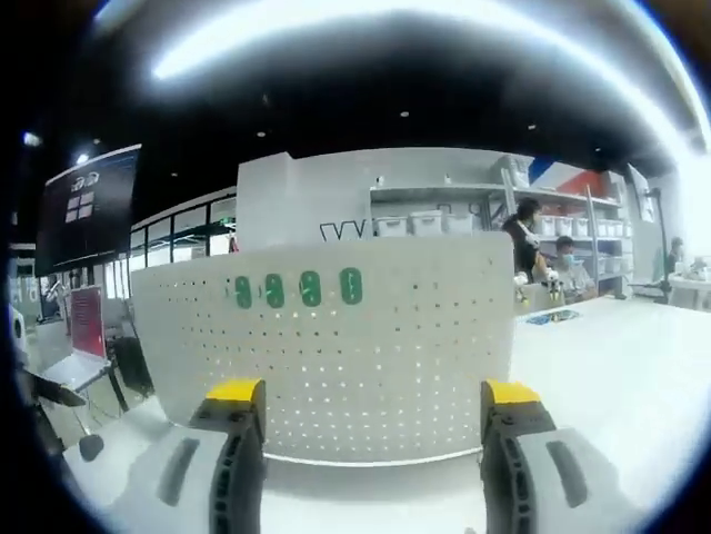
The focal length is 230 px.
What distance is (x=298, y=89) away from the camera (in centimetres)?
160.6

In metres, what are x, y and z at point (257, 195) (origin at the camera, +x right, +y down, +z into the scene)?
(-1.424, -0.984, 2.618)

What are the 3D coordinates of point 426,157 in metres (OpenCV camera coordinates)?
(0.718, -1.480, 2.697)

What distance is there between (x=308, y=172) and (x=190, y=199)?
254.1 centimetres

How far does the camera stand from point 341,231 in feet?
9.044

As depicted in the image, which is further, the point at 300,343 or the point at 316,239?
the point at 316,239

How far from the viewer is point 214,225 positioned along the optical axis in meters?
3.371

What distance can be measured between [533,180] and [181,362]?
3.944 m

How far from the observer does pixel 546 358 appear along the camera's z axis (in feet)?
1.835

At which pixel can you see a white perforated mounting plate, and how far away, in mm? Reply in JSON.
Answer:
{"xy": [333, 356], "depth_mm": 291}

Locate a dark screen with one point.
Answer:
(84, 217)

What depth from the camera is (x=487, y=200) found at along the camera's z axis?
2.661m

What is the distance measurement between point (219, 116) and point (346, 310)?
2.638 metres

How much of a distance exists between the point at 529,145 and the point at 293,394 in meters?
3.821

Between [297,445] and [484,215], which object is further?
[484,215]

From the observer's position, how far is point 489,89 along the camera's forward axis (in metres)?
1.637

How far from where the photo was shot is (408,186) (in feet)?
7.021

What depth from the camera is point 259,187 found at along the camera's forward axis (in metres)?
2.616

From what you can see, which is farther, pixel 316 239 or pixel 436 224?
pixel 316 239
